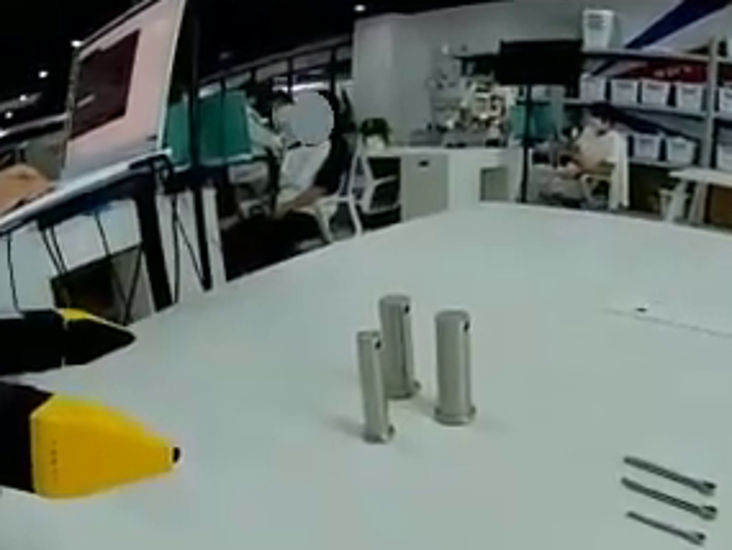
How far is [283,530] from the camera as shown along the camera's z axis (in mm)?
231

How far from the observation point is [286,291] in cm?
60.6

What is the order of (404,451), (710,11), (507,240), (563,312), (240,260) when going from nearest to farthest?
(404,451)
(563,312)
(507,240)
(240,260)
(710,11)

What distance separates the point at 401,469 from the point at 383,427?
0.034 metres

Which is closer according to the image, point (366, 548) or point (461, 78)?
point (366, 548)

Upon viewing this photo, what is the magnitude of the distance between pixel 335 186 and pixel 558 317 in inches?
91.61

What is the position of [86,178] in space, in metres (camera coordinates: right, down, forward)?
(-0.323, -0.127, 0.558)

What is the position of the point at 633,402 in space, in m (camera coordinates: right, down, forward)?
(0.170, 0.078, 0.310)

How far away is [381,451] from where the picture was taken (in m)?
0.287

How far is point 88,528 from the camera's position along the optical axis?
24.4 cm

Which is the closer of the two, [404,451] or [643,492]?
[643,492]

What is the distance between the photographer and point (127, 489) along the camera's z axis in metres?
0.275

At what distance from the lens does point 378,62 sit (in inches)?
235.27

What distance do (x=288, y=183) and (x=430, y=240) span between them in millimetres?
1929

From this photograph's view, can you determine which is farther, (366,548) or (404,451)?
(404,451)

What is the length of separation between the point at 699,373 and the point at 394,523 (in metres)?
0.263

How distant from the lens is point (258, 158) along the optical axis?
6.110ft

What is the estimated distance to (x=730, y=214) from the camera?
4.037 meters

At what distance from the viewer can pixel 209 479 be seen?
277mm

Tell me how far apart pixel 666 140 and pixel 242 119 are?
14.162 feet

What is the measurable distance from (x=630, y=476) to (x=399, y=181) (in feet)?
11.764

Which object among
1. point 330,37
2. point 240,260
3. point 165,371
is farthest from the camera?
point 330,37

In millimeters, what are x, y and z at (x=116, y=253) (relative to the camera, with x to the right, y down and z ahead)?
(-991, -140, 2001)
